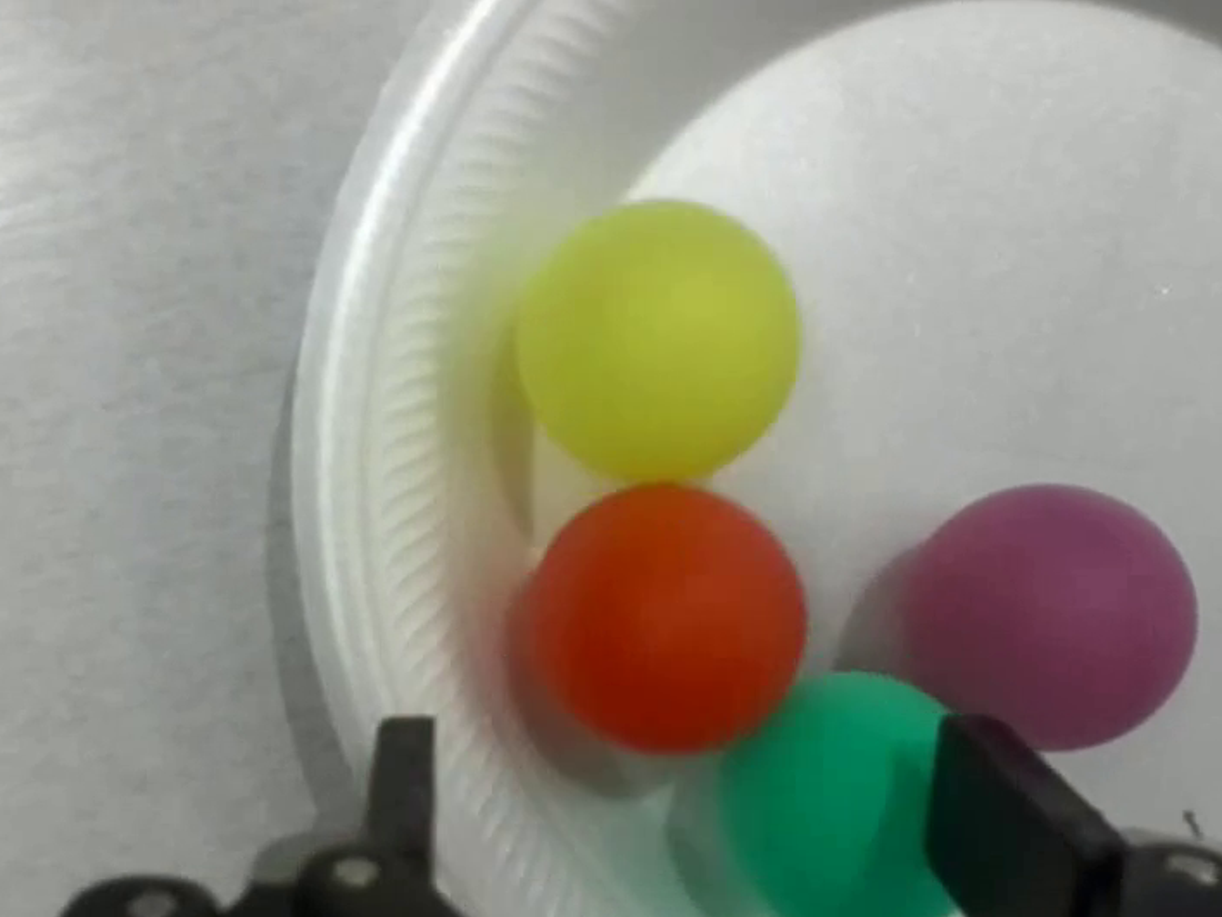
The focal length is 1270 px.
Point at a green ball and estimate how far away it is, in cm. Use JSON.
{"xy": [831, 809], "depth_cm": 16.7}
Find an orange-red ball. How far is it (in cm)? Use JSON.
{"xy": [670, 622], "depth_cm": 16.5}
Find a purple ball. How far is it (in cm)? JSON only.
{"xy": [1053, 619], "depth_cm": 16.6}
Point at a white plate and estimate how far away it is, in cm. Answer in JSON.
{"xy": [1162, 254], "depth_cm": 20.1}
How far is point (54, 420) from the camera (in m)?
0.196
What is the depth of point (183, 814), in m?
0.202
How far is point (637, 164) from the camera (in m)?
0.195
